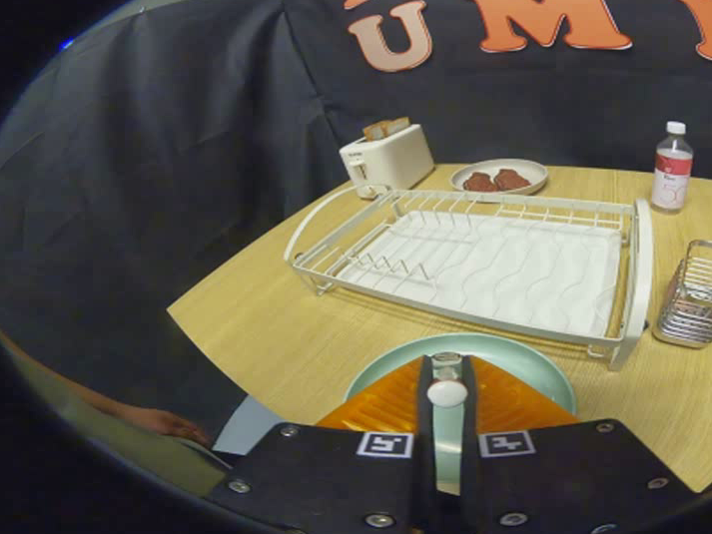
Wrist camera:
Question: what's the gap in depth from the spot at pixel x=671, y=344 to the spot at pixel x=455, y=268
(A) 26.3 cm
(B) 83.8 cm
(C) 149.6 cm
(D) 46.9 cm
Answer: (A) 26.3 cm

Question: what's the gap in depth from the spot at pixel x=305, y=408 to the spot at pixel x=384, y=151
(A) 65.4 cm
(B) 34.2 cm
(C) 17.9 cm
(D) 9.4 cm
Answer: (B) 34.2 cm

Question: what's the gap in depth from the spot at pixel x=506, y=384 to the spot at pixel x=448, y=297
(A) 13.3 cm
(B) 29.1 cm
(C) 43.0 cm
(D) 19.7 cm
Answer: (B) 29.1 cm

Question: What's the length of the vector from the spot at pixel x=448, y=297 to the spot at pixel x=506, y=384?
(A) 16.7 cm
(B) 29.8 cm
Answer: (B) 29.8 cm

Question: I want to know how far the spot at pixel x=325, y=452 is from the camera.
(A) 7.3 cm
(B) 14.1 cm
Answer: (A) 7.3 cm

